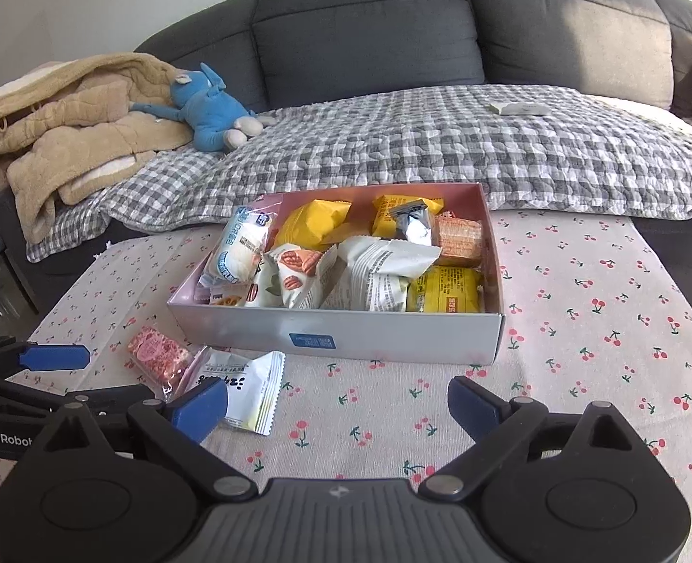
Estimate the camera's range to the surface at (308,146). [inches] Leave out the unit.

18.9

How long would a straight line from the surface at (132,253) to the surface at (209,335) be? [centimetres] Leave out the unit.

31.1

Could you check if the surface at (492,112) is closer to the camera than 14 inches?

no

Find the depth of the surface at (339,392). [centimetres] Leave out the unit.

22.8

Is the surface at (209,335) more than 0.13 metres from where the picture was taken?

yes

